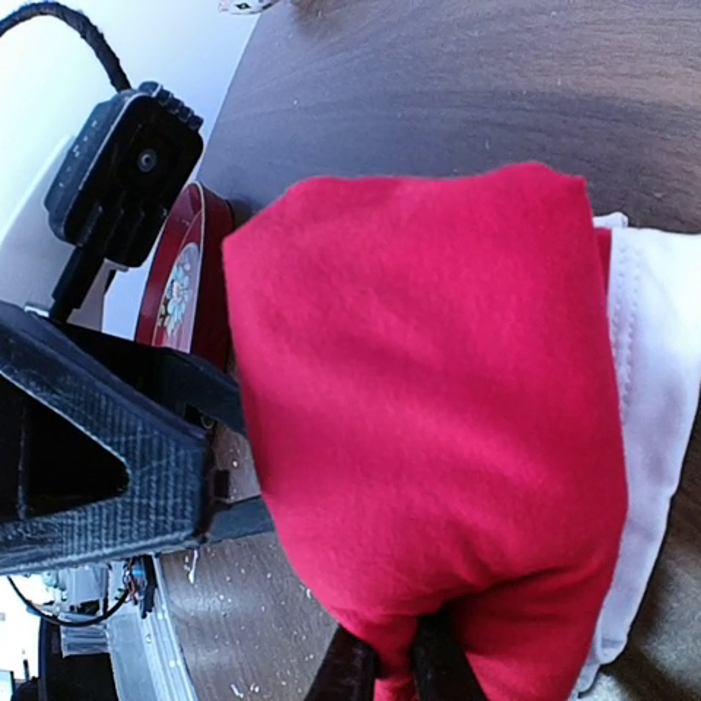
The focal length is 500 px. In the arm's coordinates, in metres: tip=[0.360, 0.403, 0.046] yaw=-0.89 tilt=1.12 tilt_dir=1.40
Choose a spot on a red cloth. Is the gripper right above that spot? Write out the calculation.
Red cloth: at (421, 324)
Where the gripper would land: (497, 594)
Error right in the image ≈ 0.033 m (measured in the arm's xy plane; from this camera angle, the point appears left of the landing spot)
Error up in the image ≈ 0.048 m
Image right, in the arm's axes = (cos(yaw), sin(yaw)) = (cos(-0.89), sin(-0.89)) = (0.629, -0.777)
Image up, in the arm's axes = (-sin(yaw), cos(yaw)) = (0.777, 0.629)
Move = error right · image right + error up · image up = 0.033 · (0.629, -0.777) + 0.048 · (0.777, 0.629) = (0.058, 0.005) m
Target = tip + move = (0.360, 0.403) + (0.058, 0.005) = (0.418, 0.408) m
Length of the move = √(0.058² + 0.005²) = 0.058 m
Lined up (within 0.02 m)? 0.058 ≥ 0.02, so no
